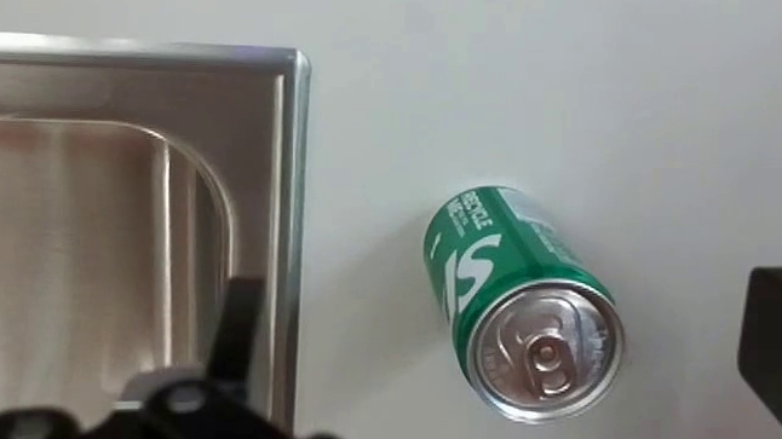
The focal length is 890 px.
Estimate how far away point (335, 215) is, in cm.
40.1
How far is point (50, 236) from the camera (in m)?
0.412
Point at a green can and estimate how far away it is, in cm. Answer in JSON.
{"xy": [528, 305], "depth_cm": 31.0}
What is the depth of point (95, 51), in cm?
36.9
